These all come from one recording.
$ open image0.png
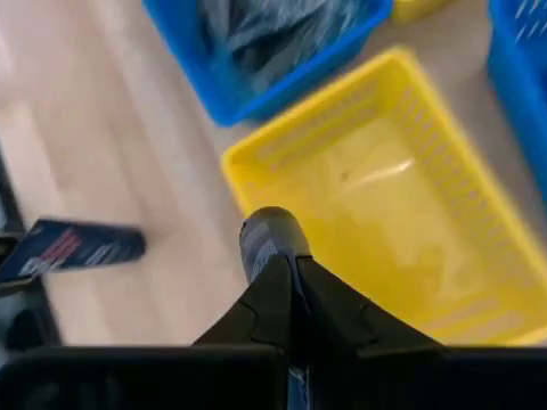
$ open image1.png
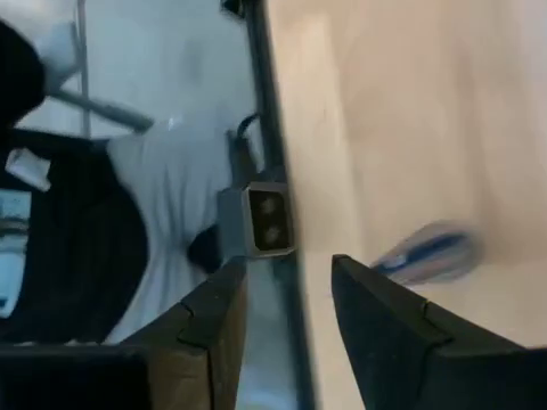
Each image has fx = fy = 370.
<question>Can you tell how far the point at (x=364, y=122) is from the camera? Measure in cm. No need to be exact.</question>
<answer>Roughly 23 centimeters.</answer>
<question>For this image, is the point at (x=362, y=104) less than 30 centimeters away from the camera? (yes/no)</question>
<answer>yes</answer>
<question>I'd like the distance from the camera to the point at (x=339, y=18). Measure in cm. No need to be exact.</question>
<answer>It's 24 centimeters away.</answer>
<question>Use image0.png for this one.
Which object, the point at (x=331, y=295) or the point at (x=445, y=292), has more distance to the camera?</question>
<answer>The farther one is the point at (x=445, y=292).</answer>
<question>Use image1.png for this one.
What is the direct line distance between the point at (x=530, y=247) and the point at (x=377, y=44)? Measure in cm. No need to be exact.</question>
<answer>Estimated: 14 centimeters.</answer>
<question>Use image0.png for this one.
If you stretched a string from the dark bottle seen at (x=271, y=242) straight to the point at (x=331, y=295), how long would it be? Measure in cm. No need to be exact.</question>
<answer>Somewhere around 4 centimeters.</answer>
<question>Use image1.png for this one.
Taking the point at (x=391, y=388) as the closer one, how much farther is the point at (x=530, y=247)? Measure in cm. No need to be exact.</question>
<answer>Just about 11 centimeters.</answer>
